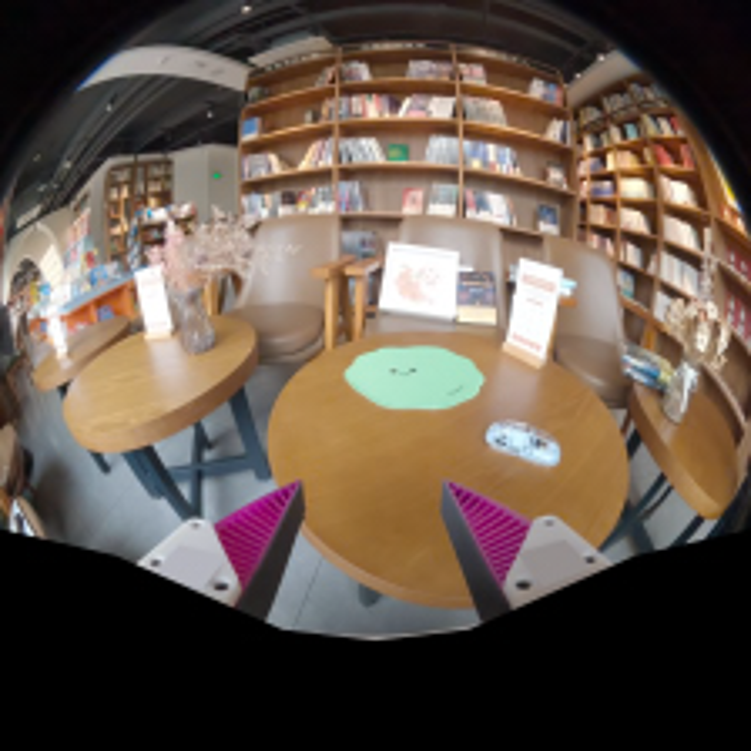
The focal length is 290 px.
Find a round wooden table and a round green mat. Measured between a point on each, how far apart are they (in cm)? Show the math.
Round wooden table: at (353, 487), depth: about 31.3 cm
Round green mat: at (417, 380), depth: about 51.2 cm
Difference in the image plane: about 15.2 cm
Depth difference = 51.2 - 31.3 = 19.9 cm
Straight-line distance = sqrt(difference in the image plane^2 + depth difference^2) = sqrt(15.2^2 + 19.9^2) = 25.0 cm
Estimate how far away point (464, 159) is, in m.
1.543
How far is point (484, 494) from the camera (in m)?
0.301
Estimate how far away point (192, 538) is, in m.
0.080
